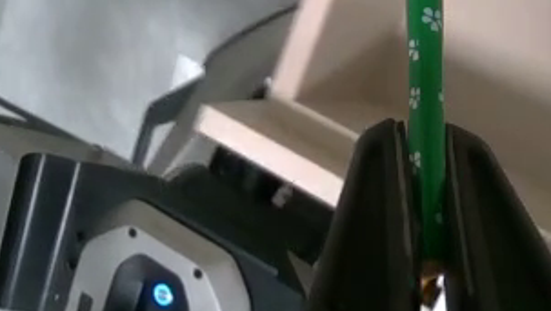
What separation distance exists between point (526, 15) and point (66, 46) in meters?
1.000

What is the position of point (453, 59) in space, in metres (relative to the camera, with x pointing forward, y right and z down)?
(0.475, 0.147, -0.080)

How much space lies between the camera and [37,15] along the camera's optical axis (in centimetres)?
126.1

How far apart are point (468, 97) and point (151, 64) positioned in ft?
2.484

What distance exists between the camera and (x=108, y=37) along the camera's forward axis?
3.817 ft

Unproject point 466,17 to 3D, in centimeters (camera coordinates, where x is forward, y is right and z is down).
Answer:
(46.9, 15.6, -11.4)

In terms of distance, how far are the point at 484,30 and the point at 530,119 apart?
0.268 feet

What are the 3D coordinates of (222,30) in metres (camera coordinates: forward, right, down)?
(1.011, -0.084, -0.208)

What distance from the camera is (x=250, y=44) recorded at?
0.982 metres

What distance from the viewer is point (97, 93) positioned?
4.007 feet

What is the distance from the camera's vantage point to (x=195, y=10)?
1.033 m

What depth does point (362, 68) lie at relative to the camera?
1.522ft

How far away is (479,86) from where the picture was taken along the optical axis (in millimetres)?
472

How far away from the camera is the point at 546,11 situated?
435mm

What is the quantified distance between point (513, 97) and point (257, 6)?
58.7 cm

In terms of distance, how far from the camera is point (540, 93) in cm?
44.6
